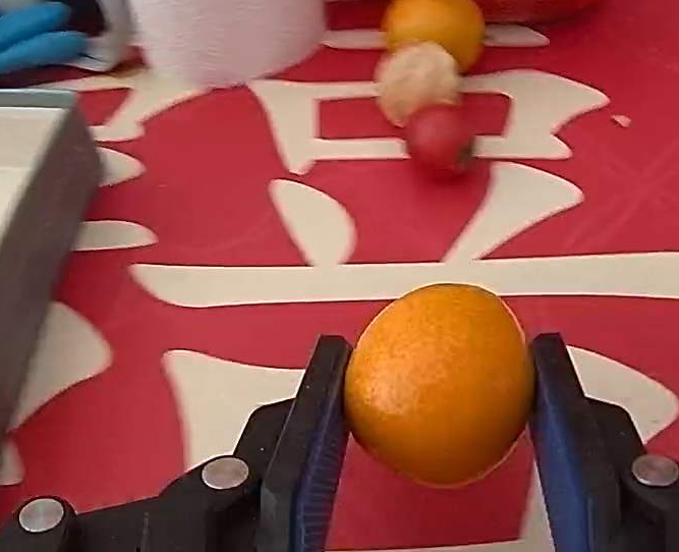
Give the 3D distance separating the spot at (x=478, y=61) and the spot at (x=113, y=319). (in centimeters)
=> approximately 16.2 centimeters
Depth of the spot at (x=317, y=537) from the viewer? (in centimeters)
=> approximately 8.5 centimeters
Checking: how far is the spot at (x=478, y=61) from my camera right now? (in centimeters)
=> approximately 22.7 centimeters
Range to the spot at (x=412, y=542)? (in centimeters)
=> approximately 13.6 centimeters
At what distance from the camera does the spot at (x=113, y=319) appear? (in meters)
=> approximately 0.178 meters
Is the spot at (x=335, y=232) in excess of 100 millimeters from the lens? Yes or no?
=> yes
